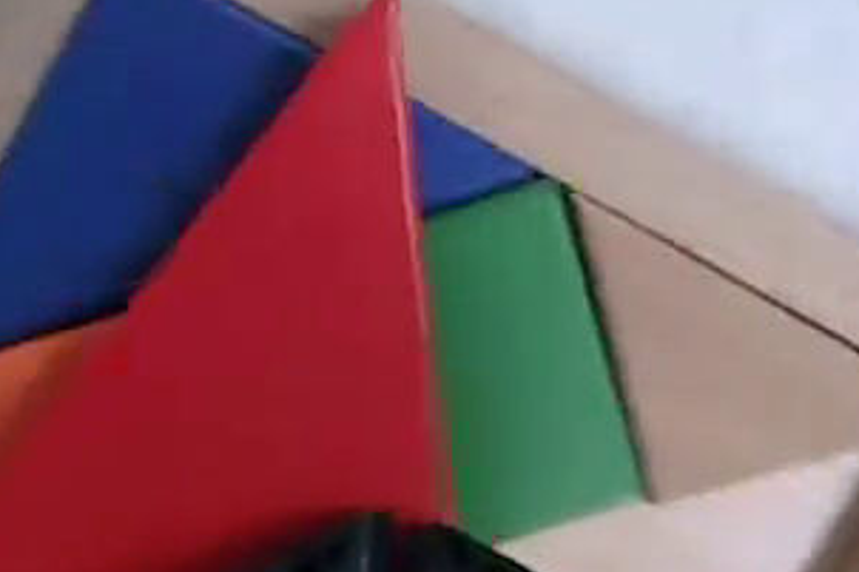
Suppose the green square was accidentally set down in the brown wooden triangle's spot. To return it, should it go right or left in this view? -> Left.
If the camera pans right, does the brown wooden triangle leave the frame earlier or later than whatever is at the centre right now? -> Later.
